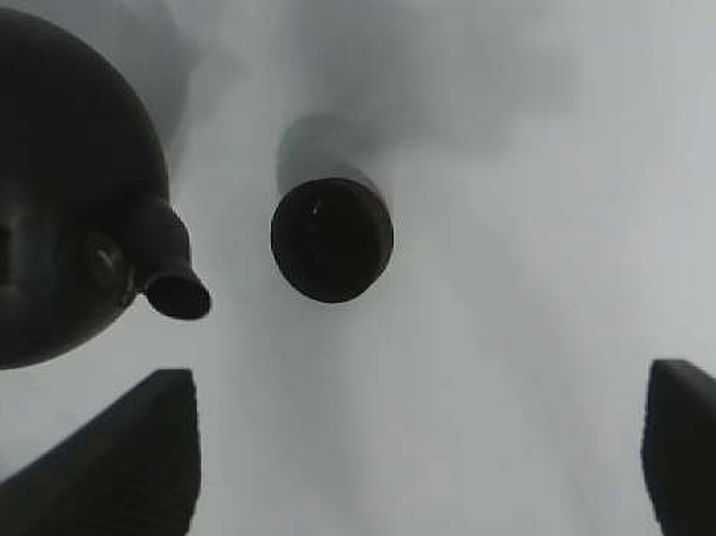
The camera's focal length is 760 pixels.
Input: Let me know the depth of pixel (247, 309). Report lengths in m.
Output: The camera is 0.355m from pixel (247, 309).
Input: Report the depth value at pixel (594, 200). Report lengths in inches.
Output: Around 11.2in.
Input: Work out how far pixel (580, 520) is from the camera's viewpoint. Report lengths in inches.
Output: 12.4in.
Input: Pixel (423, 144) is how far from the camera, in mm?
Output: I'd say 304mm.
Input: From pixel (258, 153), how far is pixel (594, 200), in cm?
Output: About 14.5cm, straight-line.
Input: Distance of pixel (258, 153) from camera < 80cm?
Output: yes
